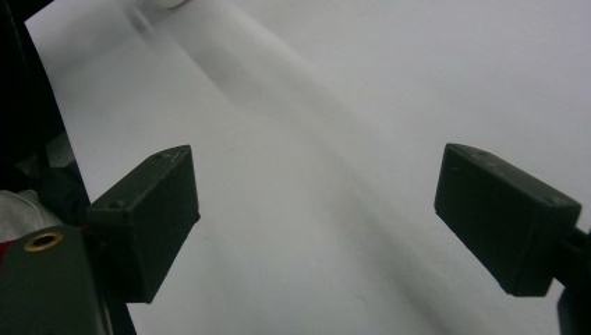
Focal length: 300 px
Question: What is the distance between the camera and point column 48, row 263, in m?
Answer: 0.059 m

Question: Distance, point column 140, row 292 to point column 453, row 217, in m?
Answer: 0.089 m

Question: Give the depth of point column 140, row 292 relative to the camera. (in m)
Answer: 0.070 m

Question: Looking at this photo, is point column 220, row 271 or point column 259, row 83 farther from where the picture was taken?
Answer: Point column 259, row 83

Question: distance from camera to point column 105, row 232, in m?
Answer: 0.066 m

